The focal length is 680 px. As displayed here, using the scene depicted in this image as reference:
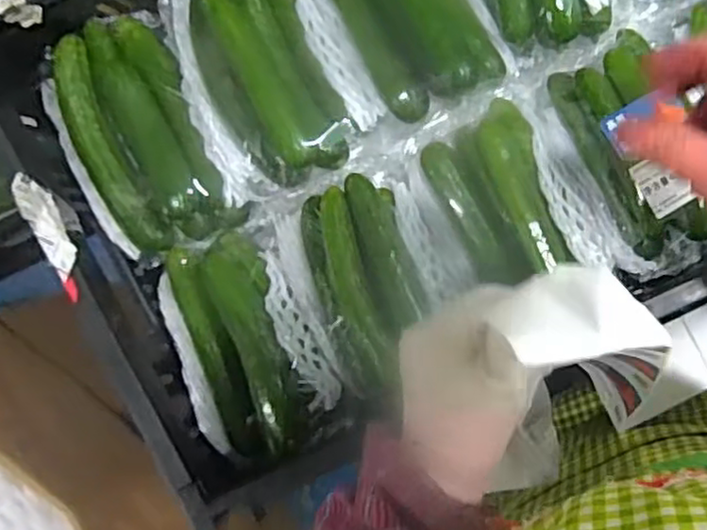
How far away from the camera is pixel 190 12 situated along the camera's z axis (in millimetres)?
547

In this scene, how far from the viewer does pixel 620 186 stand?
47.9 centimetres

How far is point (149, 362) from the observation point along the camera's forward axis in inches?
22.28

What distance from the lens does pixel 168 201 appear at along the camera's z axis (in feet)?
1.811

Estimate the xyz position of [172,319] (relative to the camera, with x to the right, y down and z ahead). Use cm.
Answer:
(-13.2, 4.4, 58.3)

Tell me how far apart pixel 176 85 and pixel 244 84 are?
2.41 inches

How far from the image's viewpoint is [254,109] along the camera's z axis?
518 millimetres

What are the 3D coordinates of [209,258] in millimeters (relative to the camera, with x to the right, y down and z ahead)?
(-100, -4, 553)

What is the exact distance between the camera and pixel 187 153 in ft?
1.825

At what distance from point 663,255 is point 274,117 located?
30.5 cm

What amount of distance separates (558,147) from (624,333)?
0.261 m

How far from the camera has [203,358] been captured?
1.855ft

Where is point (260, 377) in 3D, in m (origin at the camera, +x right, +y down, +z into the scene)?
(-0.059, 0.082, 0.518)

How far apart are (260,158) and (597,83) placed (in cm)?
25.2

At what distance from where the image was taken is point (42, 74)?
586 mm

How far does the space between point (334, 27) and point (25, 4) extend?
0.207m

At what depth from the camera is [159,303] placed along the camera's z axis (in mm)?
591
